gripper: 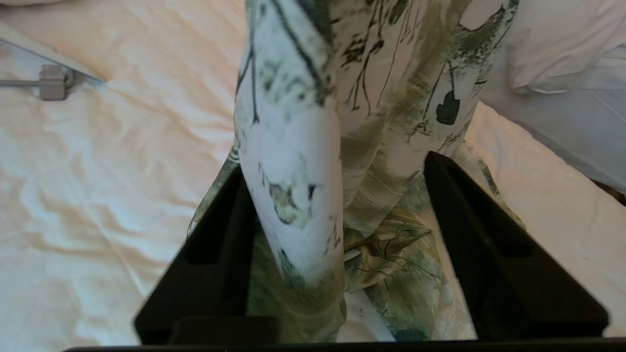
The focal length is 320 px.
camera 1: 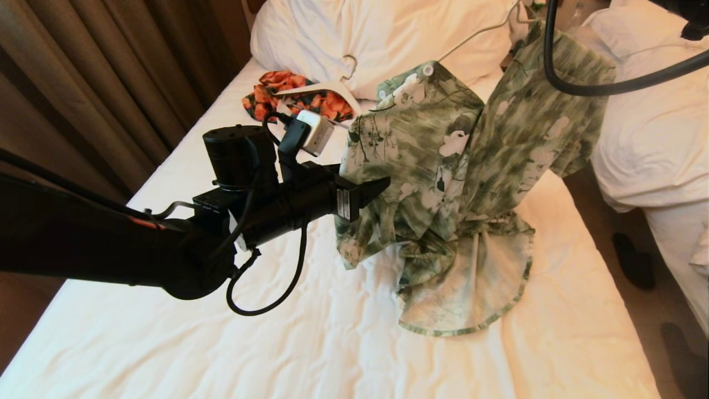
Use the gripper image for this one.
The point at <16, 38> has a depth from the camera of 41.4 centimetres.
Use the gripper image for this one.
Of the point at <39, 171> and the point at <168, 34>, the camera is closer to the point at <39, 171>.
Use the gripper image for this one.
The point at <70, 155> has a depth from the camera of 37.2 centimetres.
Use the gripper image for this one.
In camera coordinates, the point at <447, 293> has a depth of 31.1 centimetres.
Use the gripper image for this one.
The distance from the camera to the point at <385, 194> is 24.5 centimetres.
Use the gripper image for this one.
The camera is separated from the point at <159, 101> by 44.0 centimetres.
